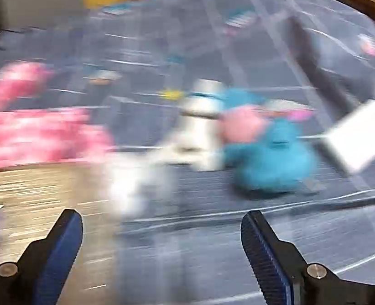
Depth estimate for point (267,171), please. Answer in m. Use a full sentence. The camera is separated from point (267,171) by 0.239m.
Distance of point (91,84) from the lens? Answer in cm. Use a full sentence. The distance between the lens and point (91,84) is 48.1cm.
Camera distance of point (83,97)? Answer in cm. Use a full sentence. Looking through the camera, point (83,97) is about 44.0cm away.
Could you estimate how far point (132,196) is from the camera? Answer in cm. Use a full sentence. The distance from the camera to point (132,196) is 24.0cm.
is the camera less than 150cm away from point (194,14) Yes
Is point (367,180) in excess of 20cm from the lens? Yes
